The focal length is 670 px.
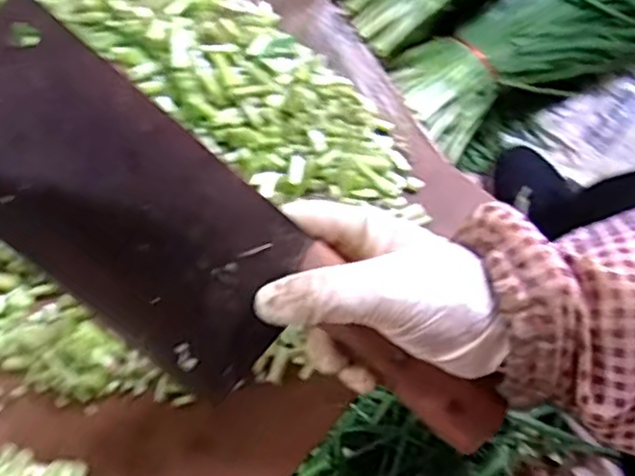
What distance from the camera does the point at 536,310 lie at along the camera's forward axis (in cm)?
27.9

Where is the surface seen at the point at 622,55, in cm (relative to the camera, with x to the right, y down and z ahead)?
(40.4, -24.2, 87.2)

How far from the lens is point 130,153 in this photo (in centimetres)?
28.7

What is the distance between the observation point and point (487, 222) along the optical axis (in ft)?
0.99

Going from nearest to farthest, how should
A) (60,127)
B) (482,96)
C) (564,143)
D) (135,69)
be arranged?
(60,127)
(135,69)
(482,96)
(564,143)

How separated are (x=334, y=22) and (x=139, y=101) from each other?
19.34 inches

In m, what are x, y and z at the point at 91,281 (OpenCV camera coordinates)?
(-0.099, 0.019, 0.295)

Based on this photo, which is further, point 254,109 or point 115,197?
point 254,109

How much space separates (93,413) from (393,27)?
525 millimetres

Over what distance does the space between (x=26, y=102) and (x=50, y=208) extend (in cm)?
4.6

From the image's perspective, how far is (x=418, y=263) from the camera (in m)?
0.29

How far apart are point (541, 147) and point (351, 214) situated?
65.0 centimetres

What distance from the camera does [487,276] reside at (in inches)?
11.51

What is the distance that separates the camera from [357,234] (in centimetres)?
30.1

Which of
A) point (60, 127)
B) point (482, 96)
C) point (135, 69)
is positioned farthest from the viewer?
point (482, 96)

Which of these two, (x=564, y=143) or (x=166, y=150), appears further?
(x=564, y=143)

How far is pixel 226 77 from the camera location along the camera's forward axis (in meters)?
0.39

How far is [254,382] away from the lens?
37.6 centimetres

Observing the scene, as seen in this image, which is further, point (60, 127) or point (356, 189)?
point (356, 189)

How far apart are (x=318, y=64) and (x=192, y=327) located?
0.19 meters

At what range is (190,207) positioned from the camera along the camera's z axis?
0.965 ft

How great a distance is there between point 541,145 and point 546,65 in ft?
0.39

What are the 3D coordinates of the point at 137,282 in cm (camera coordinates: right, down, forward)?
(-8.0, 2.0, 29.9)
